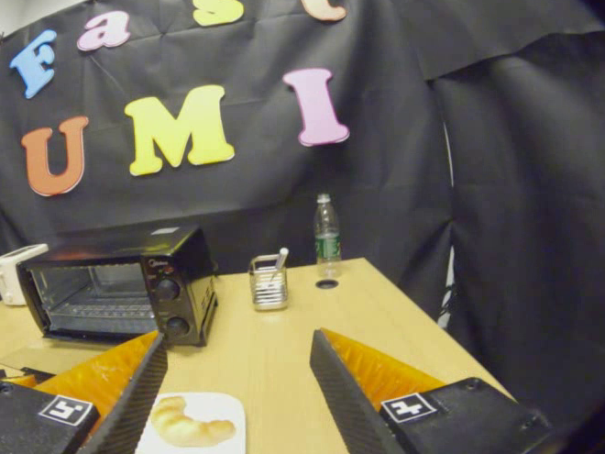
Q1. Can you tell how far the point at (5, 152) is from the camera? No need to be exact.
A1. roughly 67 cm

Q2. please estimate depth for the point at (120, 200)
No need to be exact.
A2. roughly 82 cm

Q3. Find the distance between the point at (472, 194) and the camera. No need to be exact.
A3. roughly 83 cm

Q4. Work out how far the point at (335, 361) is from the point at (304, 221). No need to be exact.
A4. roughly 80 cm

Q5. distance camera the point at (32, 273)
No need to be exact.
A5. roughly 36 cm

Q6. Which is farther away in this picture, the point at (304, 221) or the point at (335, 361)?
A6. the point at (304, 221)

